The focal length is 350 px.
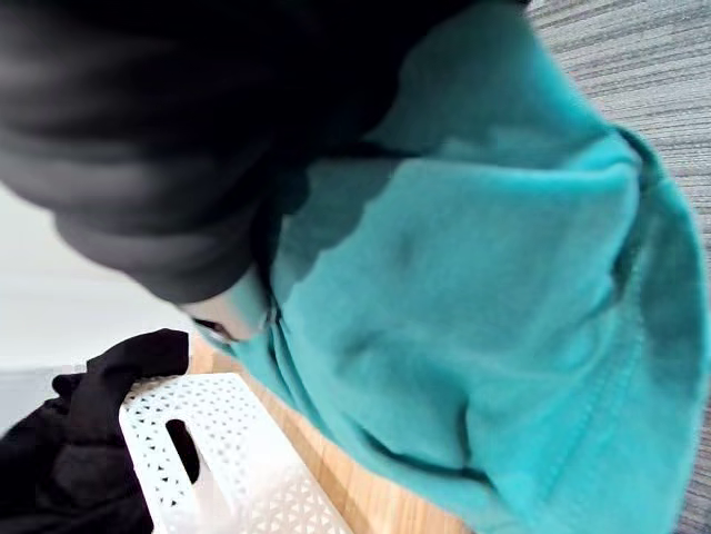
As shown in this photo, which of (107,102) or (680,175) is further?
(680,175)

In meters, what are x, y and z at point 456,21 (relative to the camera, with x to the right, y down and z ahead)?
(0.031, -0.075, 0.099)

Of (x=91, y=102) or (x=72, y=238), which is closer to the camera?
(x=91, y=102)

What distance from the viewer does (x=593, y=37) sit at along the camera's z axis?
590mm

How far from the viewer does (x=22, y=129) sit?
60mm

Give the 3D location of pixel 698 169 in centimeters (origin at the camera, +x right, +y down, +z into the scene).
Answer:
(51.3, -17.2, 50.4)

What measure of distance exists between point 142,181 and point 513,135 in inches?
4.04

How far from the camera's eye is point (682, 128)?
0.516 metres

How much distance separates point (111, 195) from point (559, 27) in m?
0.835

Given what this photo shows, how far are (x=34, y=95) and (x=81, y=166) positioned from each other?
0.042 feet

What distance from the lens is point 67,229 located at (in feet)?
0.291

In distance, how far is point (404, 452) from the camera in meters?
0.108

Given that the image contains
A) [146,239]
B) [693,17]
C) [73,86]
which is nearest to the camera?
[73,86]

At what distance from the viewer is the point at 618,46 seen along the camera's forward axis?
22.35 inches

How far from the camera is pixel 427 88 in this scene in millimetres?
106

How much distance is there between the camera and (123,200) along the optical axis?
70mm

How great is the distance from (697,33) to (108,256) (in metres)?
0.802

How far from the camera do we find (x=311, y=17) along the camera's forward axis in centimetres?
6.6

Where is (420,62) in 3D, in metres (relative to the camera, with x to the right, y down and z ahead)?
(0.021, -0.065, 0.102)

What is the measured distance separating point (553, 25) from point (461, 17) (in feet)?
2.467

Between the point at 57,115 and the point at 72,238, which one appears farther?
the point at 72,238

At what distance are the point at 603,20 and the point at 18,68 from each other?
82.4 centimetres

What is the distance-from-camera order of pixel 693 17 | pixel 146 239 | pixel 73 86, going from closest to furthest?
1. pixel 73 86
2. pixel 146 239
3. pixel 693 17
